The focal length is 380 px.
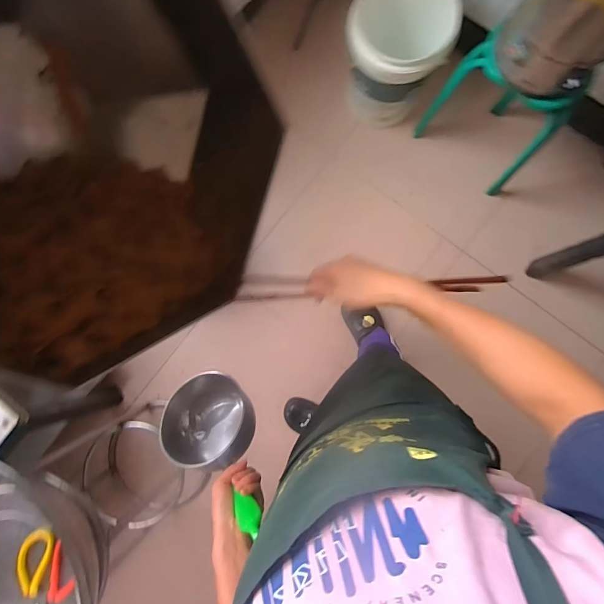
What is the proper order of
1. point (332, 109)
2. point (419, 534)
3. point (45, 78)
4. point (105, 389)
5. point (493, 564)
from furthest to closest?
point (332, 109), point (105, 389), point (45, 78), point (419, 534), point (493, 564)

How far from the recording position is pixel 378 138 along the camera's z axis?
138.0cm

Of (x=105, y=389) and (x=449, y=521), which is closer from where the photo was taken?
(x=449, y=521)

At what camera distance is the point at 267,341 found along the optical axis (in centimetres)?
135.5

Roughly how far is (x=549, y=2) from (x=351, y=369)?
2.849 feet

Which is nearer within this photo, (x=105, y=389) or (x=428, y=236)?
(x=105, y=389)

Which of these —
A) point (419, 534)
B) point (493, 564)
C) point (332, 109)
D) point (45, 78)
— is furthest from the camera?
point (332, 109)

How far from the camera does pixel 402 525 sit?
23.9 centimetres

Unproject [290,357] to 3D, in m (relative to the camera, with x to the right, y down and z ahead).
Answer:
(-0.046, 0.201, 1.349)

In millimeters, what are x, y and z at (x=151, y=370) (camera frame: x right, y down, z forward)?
(-536, 242, 1288)

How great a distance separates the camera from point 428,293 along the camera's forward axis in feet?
1.367

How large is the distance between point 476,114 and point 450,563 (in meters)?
1.415

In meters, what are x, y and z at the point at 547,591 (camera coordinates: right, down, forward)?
(0.121, 0.144, 0.190)

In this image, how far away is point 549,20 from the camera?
0.848 meters

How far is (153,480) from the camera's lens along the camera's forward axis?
126.4 centimetres

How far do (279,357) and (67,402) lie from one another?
676mm

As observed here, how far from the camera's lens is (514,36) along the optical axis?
90.4cm

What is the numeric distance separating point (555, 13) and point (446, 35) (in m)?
0.313

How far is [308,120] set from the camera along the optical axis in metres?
1.383

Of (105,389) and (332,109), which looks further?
(332,109)

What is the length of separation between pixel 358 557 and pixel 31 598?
69.7cm

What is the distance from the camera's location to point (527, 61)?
0.919 m

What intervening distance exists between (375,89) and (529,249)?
757 mm
